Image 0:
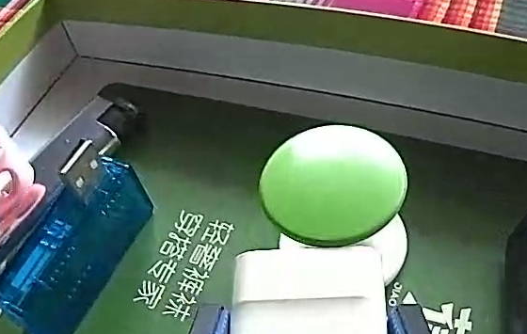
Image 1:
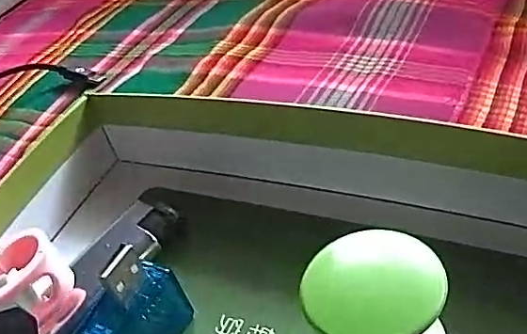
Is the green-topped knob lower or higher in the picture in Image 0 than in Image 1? Higher.
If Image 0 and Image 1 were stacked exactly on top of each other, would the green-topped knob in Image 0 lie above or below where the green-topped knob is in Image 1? Above.
